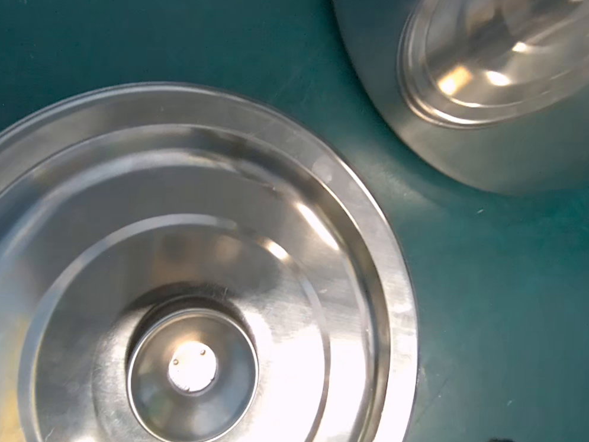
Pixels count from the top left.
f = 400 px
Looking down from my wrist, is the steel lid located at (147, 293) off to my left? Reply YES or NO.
YES
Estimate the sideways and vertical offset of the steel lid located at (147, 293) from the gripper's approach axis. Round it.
left 7 cm, down 3 cm
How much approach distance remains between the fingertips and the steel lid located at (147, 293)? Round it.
about 9 cm
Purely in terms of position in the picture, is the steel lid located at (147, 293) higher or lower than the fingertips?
higher
